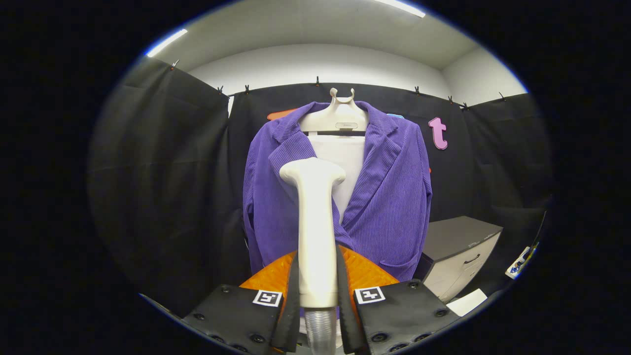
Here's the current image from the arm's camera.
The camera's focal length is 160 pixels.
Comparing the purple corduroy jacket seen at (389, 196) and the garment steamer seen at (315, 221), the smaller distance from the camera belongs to the garment steamer.
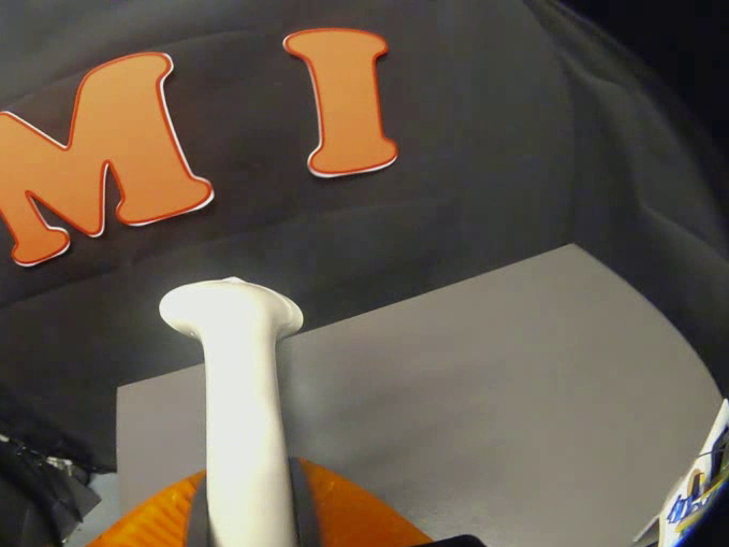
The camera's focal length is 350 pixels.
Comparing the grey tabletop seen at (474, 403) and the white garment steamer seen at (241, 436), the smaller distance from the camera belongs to the white garment steamer.
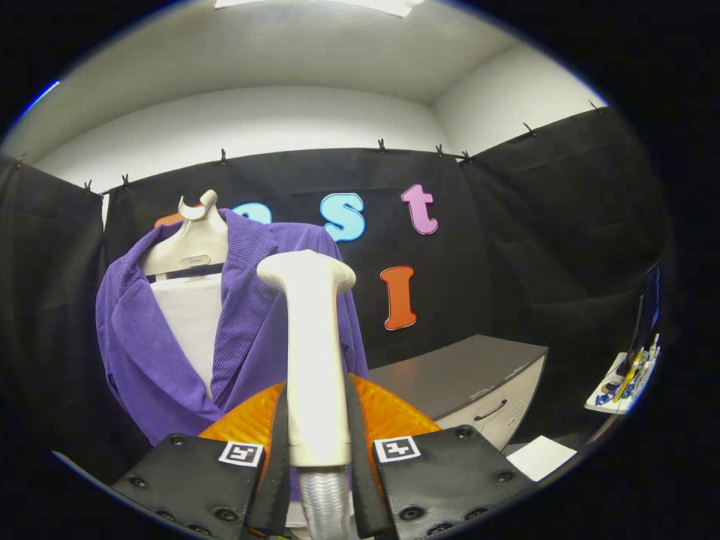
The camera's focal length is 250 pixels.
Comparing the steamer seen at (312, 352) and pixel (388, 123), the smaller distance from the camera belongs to the steamer seen at (312, 352).
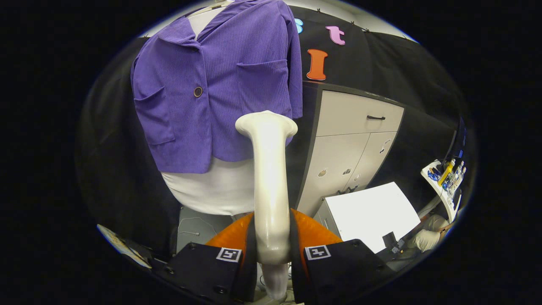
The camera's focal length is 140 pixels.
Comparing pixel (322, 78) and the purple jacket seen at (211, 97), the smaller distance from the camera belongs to the purple jacket seen at (211, 97).
